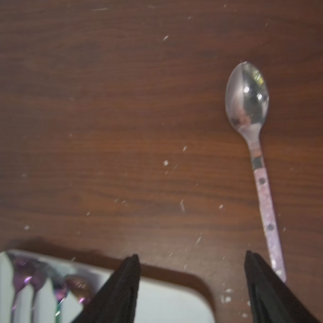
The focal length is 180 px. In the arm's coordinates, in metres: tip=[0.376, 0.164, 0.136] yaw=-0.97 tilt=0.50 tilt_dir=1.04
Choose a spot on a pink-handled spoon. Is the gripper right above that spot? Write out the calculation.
Pink-handled spoon: at (259, 156)
Going straight down, the gripper lands at: (205, 208)
Offset right in the image: about 0.055 m
Offset up in the image: about 0.055 m
Image right, in the arm's axes = (cos(yaw), sin(yaw)) = (cos(-0.97), sin(-0.97)) = (0.565, -0.825)
Image up, in the arm's axes = (-sin(yaw), cos(yaw)) = (0.825, 0.565)
Move = offset right * image right + offset up * image up = 0.055 * (0.565, -0.825) + 0.055 * (0.825, 0.565) = (0.076, -0.014) m
Target = tip + move = (0.376, 0.164) + (0.076, -0.014) = (0.452, 0.150) m
Length of the move = sqrt(0.076^2 + (-0.014)^2) = 0.077 m
Lined up (within 0.02 m)? 0.077 >= 0.02, so no
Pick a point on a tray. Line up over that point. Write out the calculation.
Tray: at (171, 302)
Going straight down, the gripper lands at: (205, 208)
Offset right in the image: about -0.039 m
Offset up in the image: about -0.104 m
Image right, in the arm's axes = (cos(yaw), sin(yaw)) = (cos(-0.97), sin(-0.97)) = (0.565, -0.825)
Image up, in the arm's axes = (-sin(yaw), cos(yaw)) = (0.825, 0.565)
Move = offset right * image right + offset up * image up = -0.039 * (0.565, -0.825) + (-0.104) * (0.825, 0.565) = (-0.108, -0.027) m
Target = tip + move = (0.376, 0.164) + (-0.108, -0.027) = (0.268, 0.137) m
Length of the move = sqrt((-0.108)^2 + (-0.027)^2) = 0.111 m
Lined up before moving (within 0.02 m)? 0.111 >= 0.02, so no
